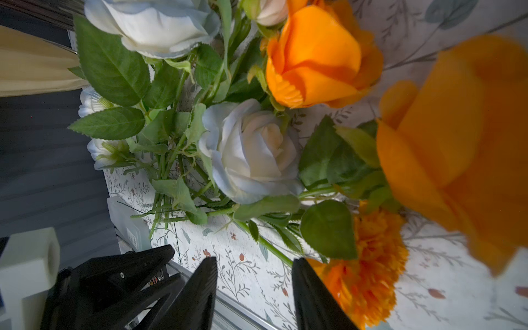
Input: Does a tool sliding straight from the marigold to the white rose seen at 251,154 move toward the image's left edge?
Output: Yes
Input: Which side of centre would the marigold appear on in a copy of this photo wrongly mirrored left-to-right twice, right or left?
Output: Right
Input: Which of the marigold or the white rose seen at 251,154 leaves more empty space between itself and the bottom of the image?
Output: The white rose
